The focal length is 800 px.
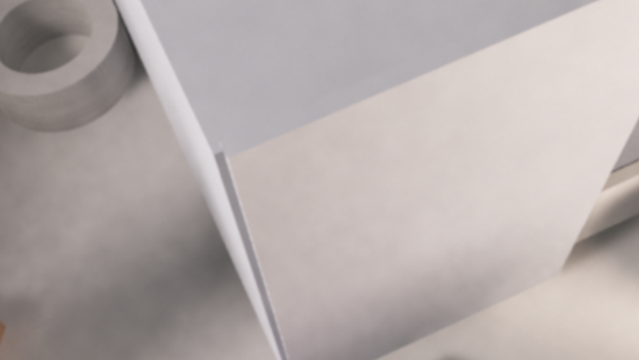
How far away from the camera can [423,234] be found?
0.37 metres

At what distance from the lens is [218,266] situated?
539mm

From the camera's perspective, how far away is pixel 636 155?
1.458ft

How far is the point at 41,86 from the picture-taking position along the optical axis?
1.853ft
